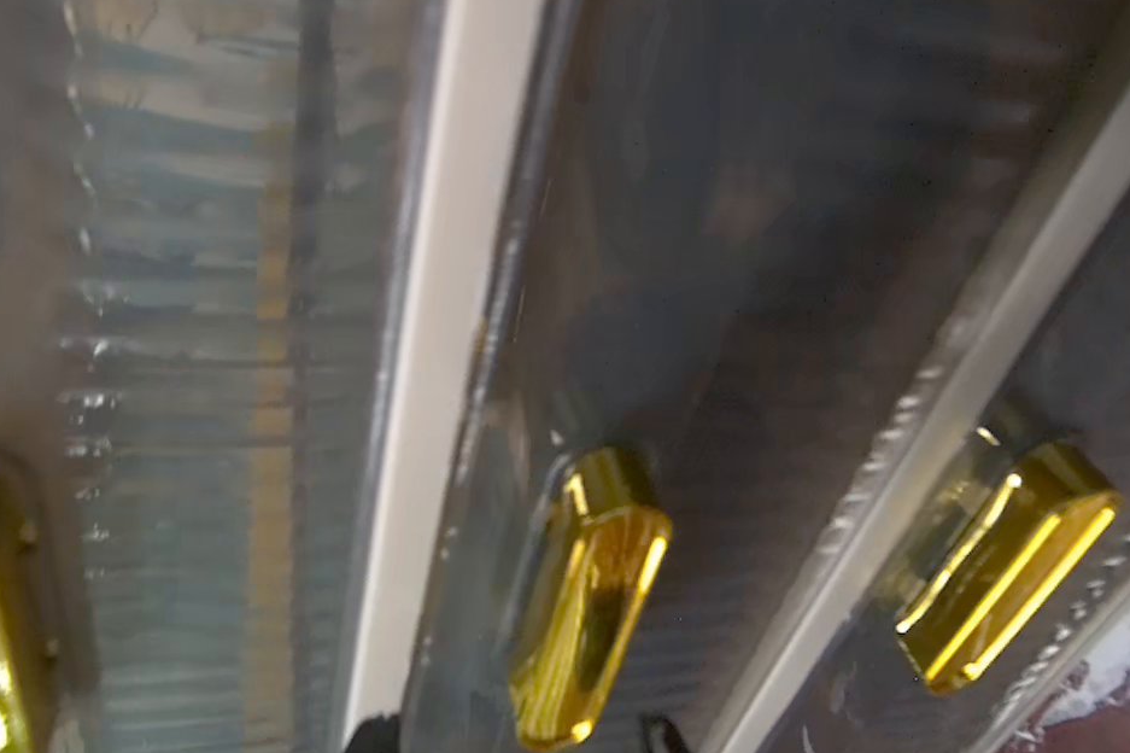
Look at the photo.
<question>With a barrier placed midway between the gold knob at [1022, 532] and the gold handle at [603, 537], which side of it in the image, left or right, would the arm reach to grab the gold knob at [1022, 532]?</question>
<answer>right</answer>
<question>Would moving the gold knob at [1022, 532] a bit to the right, as the camera sees it, bring it sideways closer to the gold handle at [603, 537]?</question>
<answer>no</answer>
